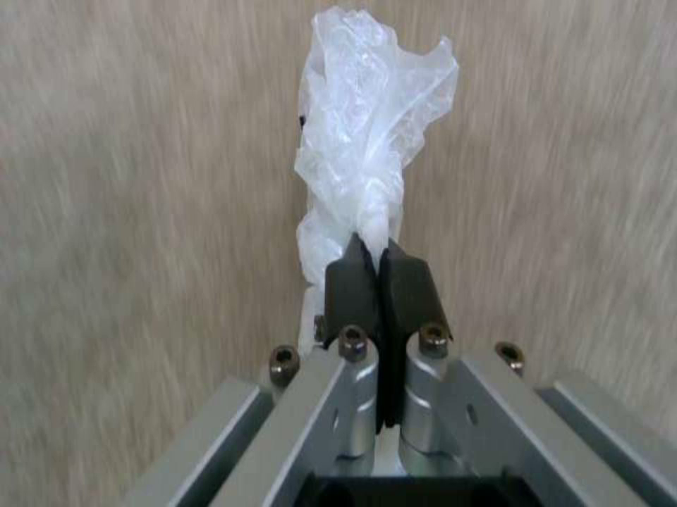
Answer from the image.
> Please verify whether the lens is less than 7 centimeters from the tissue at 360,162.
no
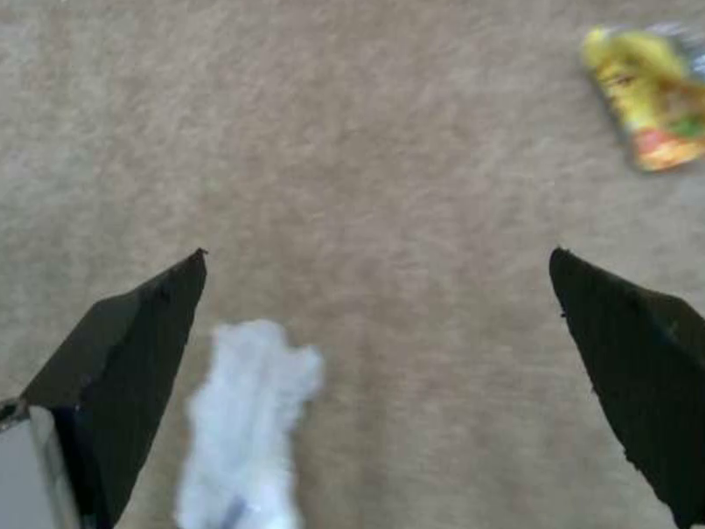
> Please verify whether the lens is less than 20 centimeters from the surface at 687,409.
yes
